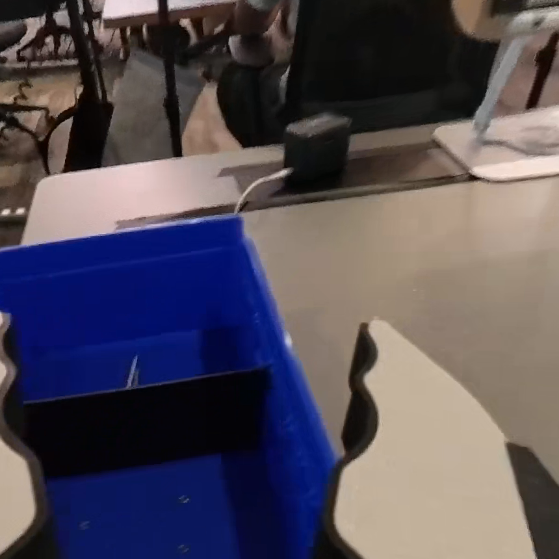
Checking the blue bin at pixel (290, 412) against the spot at pixel (377, 554), the one with less depth is the spot at pixel (377, 554).
In the real scene, the spot at pixel (62, 383) and the spot at pixel (502, 331) are separated by 14.5 inches, point to point.
The z-distance from the camera to the black divider at pixel (144, 419) is 12.6 inches.
The Euclidean distance from the blue bin at pixel (290, 412) to the black divider at pixel (144, 419) measures 3.9 inches.
Of the thin screw at pixel (133, 368) and the spot at pixel (97, 138), the lower depth value goes to the thin screw at pixel (133, 368).
